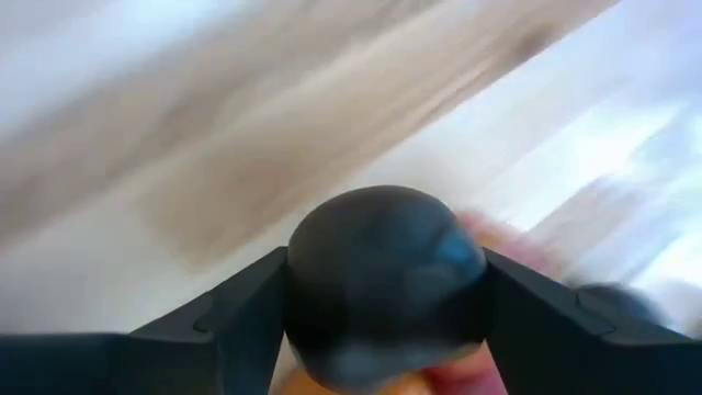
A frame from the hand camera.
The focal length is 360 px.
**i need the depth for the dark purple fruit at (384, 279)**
It's roughly 8.0 cm from the lens.

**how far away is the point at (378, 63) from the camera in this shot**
The camera is 14.6 cm from the point at (378, 63).

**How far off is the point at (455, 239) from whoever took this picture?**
Estimated at 8.8 cm.

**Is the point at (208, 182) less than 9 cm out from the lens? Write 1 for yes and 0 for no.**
0

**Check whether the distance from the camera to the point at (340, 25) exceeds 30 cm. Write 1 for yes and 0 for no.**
0

